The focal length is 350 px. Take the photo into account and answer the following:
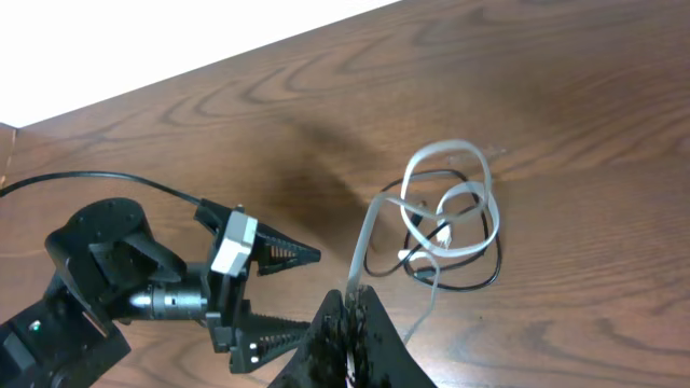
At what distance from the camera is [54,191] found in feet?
2.602

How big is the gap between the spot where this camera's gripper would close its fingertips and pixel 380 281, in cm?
41.3

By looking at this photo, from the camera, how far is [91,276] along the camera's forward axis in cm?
27.9

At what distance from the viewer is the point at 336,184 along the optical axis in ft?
1.817

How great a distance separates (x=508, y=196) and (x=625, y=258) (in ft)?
0.472

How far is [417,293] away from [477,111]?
27.3 centimetres

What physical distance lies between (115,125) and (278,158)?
0.442m

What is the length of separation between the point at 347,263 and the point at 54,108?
84.3cm

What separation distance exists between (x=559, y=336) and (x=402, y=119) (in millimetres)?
354

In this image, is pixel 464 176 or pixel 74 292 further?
pixel 464 176

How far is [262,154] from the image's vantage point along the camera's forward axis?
61.9 cm

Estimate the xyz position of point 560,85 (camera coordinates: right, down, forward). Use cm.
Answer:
(30.0, -14.7, 47.7)

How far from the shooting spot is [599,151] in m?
0.440

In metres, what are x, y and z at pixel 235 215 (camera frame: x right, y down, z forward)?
(-0.091, 0.020, 0.301)

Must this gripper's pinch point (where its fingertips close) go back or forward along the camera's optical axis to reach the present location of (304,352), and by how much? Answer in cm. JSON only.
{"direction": "back", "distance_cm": 3.1}

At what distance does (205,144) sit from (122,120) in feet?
0.853

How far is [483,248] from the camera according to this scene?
1.503 feet

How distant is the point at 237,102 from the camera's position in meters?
0.670

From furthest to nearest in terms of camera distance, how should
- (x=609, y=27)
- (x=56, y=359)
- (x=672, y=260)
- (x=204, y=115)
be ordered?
(x=204, y=115), (x=609, y=27), (x=672, y=260), (x=56, y=359)

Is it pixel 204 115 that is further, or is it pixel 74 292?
pixel 204 115

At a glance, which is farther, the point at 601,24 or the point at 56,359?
the point at 601,24

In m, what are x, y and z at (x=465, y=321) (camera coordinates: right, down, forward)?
(0.158, 0.165, 0.445)

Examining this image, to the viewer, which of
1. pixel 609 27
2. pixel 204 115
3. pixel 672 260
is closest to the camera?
pixel 672 260

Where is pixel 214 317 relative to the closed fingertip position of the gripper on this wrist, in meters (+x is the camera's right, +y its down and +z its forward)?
(-0.109, 0.072, 0.202)

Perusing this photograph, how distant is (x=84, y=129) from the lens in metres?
0.813

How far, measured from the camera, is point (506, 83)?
503 millimetres

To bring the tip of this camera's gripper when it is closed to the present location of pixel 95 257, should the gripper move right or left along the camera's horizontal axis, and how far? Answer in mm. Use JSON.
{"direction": "left", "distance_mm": 197}
